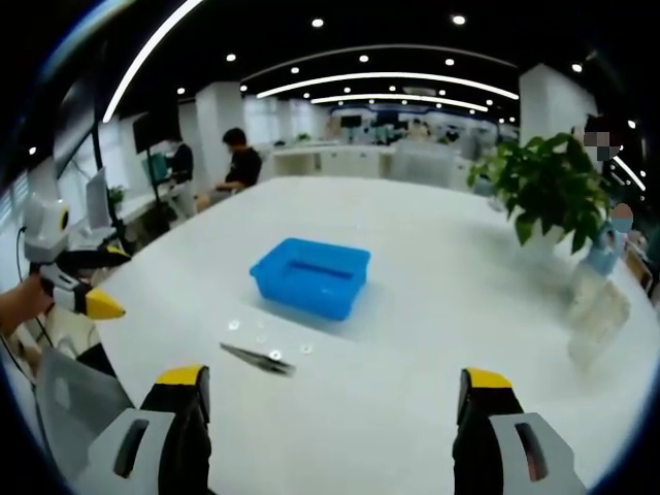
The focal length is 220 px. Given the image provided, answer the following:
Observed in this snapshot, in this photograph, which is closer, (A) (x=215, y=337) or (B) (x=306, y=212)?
(A) (x=215, y=337)

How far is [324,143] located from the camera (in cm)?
390.4

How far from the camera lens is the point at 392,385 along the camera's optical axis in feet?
0.726

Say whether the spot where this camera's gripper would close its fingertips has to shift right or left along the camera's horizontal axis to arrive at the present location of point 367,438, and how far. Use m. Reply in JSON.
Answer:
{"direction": "right", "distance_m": 0.031}

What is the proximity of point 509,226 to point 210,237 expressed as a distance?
0.968 meters

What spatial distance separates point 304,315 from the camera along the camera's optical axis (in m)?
0.324

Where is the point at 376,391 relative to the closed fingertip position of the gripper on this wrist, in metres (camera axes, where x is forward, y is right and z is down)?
(0.091, 0.046, 0.087)

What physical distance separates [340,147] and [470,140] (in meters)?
1.737

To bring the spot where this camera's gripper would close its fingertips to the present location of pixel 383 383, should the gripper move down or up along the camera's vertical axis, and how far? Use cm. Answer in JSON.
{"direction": "down", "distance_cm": 8.1}

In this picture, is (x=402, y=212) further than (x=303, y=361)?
Yes

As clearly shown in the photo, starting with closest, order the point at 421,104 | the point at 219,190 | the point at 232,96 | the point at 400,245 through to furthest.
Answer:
the point at 400,245
the point at 219,190
the point at 232,96
the point at 421,104

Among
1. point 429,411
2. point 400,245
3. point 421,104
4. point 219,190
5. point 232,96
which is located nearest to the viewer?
point 429,411

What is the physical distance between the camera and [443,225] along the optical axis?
1.840 ft

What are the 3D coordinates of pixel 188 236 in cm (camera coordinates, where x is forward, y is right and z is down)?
(60.6, -48.1, -8.5)

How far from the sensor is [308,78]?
130.87 inches

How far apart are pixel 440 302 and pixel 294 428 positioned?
0.930 feet

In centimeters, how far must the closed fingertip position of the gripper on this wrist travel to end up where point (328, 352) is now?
15.3

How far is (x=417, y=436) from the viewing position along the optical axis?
0.163 m

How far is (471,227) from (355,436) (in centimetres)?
61.1

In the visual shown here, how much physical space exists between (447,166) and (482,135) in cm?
449.8

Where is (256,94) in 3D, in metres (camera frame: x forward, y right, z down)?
(3.697, -1.775, -3.874)

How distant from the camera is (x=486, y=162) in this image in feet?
1.395

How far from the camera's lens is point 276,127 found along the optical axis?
456.7cm

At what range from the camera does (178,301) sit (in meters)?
0.352

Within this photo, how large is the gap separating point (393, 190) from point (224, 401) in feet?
2.869

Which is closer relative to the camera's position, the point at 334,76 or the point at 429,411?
the point at 429,411

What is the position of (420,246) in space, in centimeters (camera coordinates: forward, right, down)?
(46.9, 19.8, -3.5)
